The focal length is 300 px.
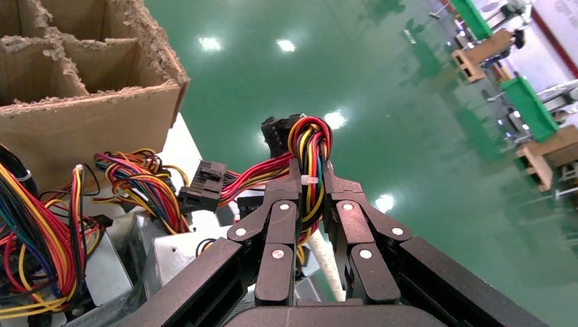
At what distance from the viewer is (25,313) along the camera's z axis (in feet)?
0.75

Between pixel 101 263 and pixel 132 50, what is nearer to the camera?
pixel 101 263

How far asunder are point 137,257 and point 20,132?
0.524 ft

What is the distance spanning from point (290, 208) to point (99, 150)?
32.5cm

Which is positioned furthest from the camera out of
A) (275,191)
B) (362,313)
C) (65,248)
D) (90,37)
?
(90,37)

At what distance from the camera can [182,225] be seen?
308 millimetres

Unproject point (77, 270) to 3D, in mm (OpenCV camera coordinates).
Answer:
(-166, 80, 229)

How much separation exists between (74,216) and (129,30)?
0.884 ft

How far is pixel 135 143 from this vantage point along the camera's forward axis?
38.3 cm

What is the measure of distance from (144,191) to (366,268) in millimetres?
255

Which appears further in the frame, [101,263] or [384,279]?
[101,263]

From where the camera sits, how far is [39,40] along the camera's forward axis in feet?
0.99

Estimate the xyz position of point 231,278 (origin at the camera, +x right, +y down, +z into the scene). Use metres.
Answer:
(-0.018, 0.035, 0.092)

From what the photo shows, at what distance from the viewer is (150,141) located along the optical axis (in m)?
0.40

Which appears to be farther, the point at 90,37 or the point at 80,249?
the point at 90,37

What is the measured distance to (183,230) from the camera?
1.010ft

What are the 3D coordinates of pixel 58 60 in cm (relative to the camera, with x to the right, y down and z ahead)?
(-24.6, -11.2, 31.1)

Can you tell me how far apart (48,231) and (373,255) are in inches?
9.73

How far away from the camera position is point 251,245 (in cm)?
10.0

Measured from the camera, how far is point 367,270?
8.2cm

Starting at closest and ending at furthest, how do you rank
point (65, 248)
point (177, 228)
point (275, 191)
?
1. point (275, 191)
2. point (65, 248)
3. point (177, 228)

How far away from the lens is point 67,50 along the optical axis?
32.5 cm

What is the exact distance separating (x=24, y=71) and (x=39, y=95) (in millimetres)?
37
